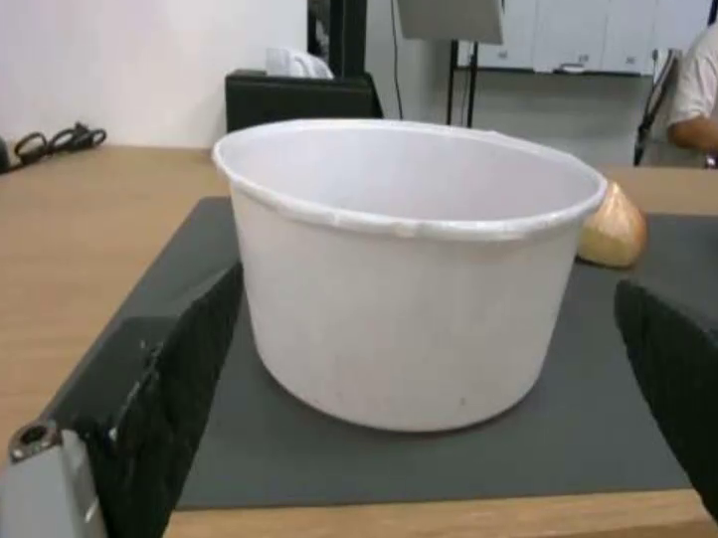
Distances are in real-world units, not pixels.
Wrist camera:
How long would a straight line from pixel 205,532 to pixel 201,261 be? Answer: roughly 10.1 inches
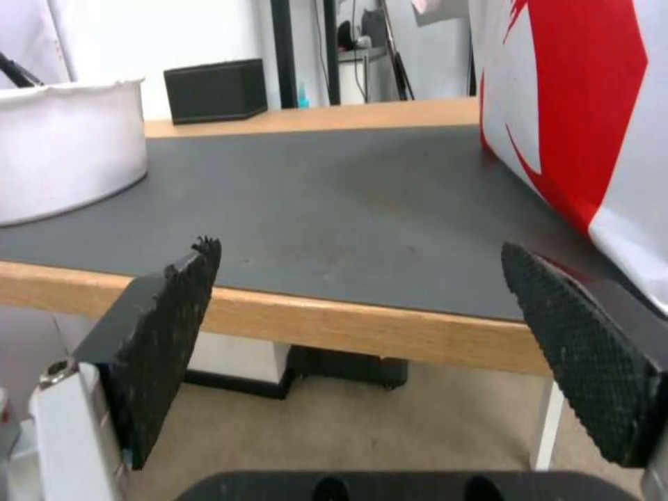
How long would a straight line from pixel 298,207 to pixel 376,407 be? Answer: roughly 36.7 inches
